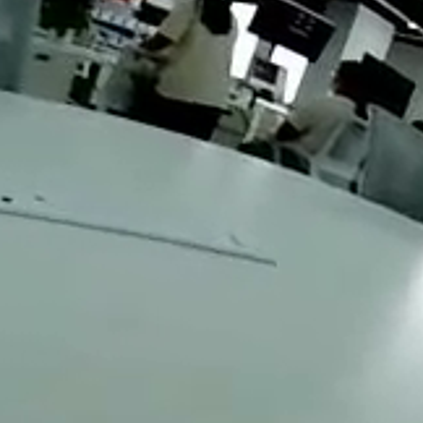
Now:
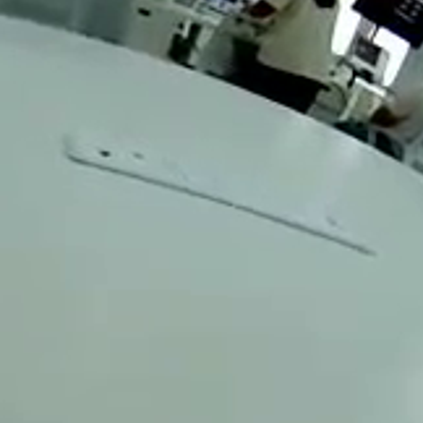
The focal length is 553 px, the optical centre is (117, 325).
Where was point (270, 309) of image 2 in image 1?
[186, 331]
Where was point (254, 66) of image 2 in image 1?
[154, 99]
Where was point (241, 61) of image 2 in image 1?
[141, 95]
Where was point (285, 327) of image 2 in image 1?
[203, 346]
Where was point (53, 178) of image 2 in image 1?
out of view
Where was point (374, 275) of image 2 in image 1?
[288, 286]
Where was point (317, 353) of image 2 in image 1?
[237, 367]
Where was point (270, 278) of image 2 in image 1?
[183, 301]
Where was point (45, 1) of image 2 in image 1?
out of view
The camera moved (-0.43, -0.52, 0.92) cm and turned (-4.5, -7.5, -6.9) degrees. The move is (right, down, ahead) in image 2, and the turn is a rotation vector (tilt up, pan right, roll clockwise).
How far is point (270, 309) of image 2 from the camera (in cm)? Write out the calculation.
Same point in image 1: (186, 331)
Lens distortion: small
With the camera's turn undone = (186, 331) rotated by (4.5, 7.5, 6.9) degrees = (263, 300)
Parallax in y = 300 - 309 = -9 px, too small to triangulate
Estimated depth ≈ 32.7 cm
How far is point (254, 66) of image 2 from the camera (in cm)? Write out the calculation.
Same point in image 1: (154, 99)
Lens distortion: too large to triangulate
Estimated depth ≈ 318.6 cm
